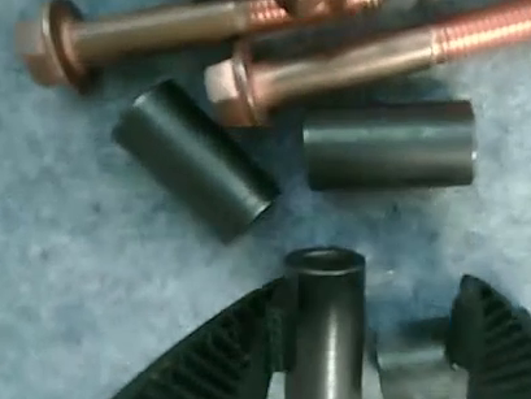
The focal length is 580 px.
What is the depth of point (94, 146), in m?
0.13
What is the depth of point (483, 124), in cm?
12.5
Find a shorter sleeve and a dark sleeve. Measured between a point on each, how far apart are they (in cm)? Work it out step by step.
Shorter sleeve: pixel (416, 372), depth ~ 12.9 cm
Dark sleeve: pixel (325, 330), depth ~ 11.4 cm
Gap in the image plane ~ 2.4 cm
Depth gap = 12.9 - 11.4 = 1.5 cm
Straight-line distance = sqrt(gap in the image plane**2 + depth gap**2) = sqrt(2.4**2 + 1.5**2) = 2.8 cm
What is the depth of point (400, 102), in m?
0.12
